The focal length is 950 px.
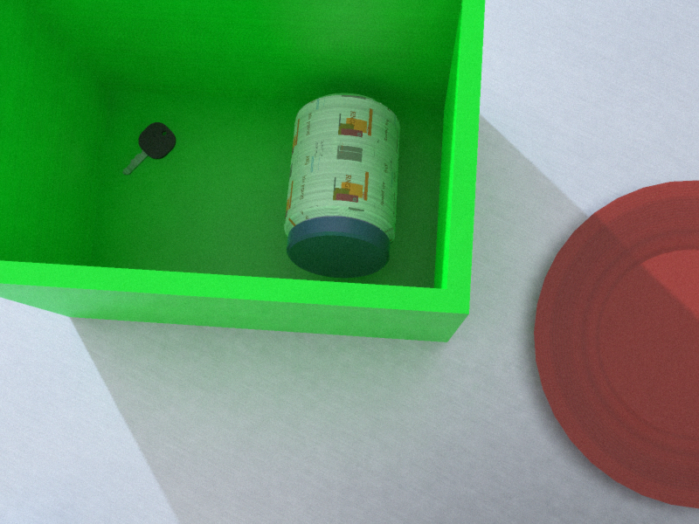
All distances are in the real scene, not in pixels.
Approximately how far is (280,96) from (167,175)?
112 mm

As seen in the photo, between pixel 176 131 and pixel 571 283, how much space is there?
13.29 inches

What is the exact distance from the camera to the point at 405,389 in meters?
0.732

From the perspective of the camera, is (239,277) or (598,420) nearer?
(239,277)

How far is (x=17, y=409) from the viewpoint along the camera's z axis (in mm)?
744

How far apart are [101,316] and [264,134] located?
193 mm

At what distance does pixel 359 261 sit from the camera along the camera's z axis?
675 millimetres

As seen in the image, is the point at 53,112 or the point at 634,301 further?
the point at 634,301

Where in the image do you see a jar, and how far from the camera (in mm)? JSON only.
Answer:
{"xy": [342, 186], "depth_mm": 651}

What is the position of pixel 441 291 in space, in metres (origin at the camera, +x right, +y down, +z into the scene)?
(0.051, 0.016, 0.522)

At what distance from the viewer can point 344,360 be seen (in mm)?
738

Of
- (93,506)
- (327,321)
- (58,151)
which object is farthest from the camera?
(93,506)

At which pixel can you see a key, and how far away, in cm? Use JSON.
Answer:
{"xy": [153, 145], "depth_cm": 76.5}

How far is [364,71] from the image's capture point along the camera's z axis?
2.263ft

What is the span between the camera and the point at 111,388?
74.3 centimetres

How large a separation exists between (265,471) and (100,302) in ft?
0.667

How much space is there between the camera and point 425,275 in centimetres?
74.2

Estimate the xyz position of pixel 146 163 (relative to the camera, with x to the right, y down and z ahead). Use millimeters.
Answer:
(-164, -80, 767)

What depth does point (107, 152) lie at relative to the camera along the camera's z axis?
77.0 centimetres
